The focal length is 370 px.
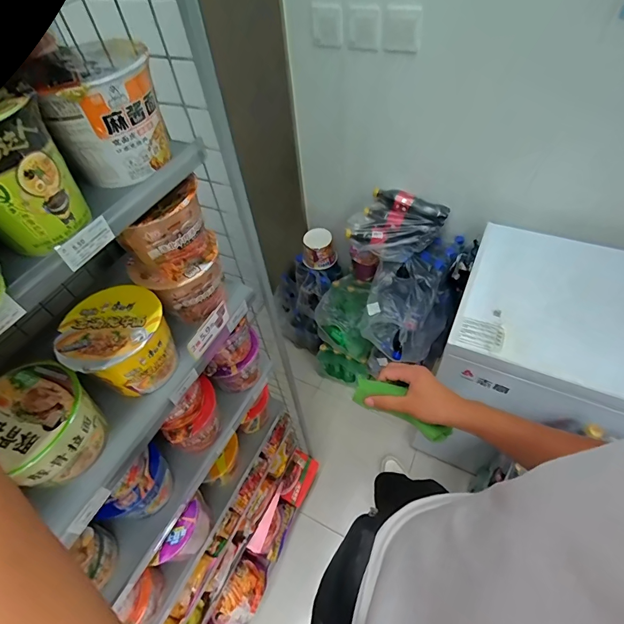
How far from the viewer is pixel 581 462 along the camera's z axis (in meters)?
0.278

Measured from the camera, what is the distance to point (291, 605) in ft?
4.264

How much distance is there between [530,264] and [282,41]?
94.4 cm

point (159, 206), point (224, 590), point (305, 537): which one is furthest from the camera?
point (305, 537)

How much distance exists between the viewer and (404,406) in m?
0.532

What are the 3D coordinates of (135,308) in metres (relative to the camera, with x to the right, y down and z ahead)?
(-0.235, -0.005, 0.492)

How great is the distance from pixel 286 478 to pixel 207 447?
0.718 metres

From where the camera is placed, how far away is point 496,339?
894 mm

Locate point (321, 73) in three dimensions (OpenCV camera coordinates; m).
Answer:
(0.029, -0.707, 1.091)

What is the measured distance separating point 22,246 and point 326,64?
3.377 ft

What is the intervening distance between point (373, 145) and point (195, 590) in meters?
1.490

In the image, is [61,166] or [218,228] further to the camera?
[218,228]

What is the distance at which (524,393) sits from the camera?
91.4cm

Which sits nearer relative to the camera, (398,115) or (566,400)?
(566,400)

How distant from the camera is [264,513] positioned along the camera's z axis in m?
1.146

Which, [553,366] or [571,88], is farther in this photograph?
[571,88]

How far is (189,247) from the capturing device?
19.50 inches

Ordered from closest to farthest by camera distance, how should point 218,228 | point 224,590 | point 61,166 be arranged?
point 61,166 < point 218,228 < point 224,590

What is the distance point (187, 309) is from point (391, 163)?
123.5 centimetres

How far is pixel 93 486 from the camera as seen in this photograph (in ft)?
1.720

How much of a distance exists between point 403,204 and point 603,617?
1100 millimetres

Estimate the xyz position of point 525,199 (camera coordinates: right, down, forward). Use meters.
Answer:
(0.834, -0.440, 1.442)

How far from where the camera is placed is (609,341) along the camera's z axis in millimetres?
886
